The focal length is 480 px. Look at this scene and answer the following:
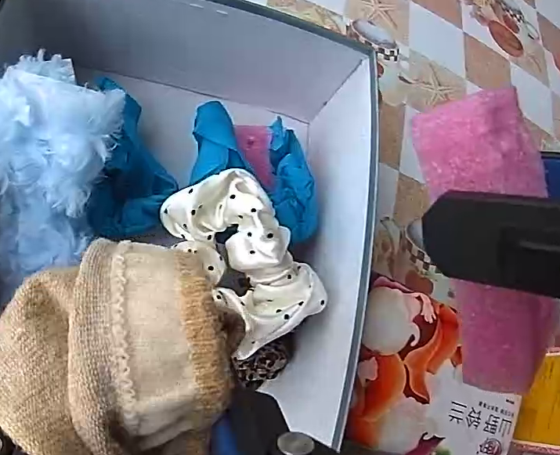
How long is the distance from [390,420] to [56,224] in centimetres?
19.7

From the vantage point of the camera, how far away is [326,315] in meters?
0.24

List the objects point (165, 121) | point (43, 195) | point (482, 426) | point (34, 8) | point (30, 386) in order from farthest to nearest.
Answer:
point (165, 121) > point (482, 426) > point (34, 8) > point (43, 195) > point (30, 386)

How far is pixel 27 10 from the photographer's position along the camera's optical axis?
228 mm

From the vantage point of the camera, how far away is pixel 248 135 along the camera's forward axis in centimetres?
28.9

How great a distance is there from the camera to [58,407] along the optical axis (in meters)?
0.07

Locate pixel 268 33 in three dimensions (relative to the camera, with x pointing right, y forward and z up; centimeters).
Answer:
(-0.2, 25.2, 10.6)

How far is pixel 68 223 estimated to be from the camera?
0.20m

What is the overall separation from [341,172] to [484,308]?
0.559ft

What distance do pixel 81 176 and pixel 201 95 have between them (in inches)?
5.63

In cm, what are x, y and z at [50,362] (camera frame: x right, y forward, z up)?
(-4.1, 7.8, -2.5)

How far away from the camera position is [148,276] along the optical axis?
8.7 cm

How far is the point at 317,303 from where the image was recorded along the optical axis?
22.6cm

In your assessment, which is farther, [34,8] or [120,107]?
[34,8]

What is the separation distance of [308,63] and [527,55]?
0.34 meters

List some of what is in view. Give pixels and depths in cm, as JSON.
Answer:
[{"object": "white dotted scrunchie", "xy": [250, 240], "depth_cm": 21.5}, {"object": "pink sponge", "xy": [482, 147], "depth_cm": 10.0}, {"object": "fluffy light-blue cloth", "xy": [40, 162], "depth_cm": 18.8}, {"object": "tan knitted sock", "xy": [118, 366], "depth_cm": 7.7}, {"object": "open grey box", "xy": [149, 21], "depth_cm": 24.8}]

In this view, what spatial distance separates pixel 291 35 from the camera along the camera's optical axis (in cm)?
25.3

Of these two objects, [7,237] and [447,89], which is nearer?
[7,237]
